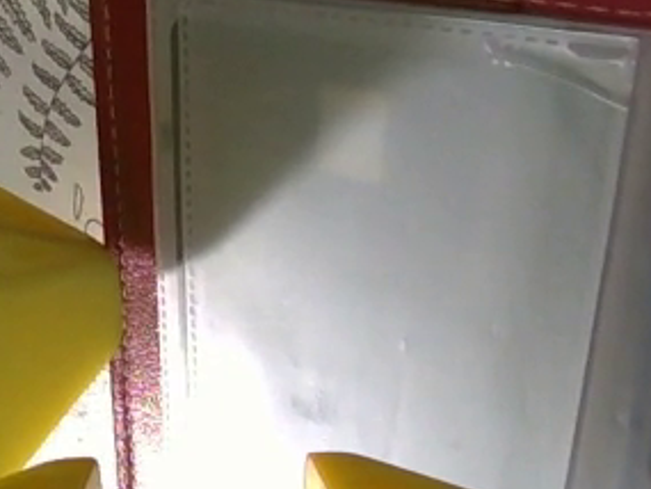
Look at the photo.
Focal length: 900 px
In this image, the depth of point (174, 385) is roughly 14.8 centimeters.
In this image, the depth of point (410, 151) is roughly 10.7 centimeters.
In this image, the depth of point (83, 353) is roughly 12.0 centimeters.
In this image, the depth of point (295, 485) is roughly 14.2 centimeters.
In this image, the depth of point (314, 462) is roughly 9.0 centimeters.
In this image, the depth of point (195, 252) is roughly 13.2 centimeters.
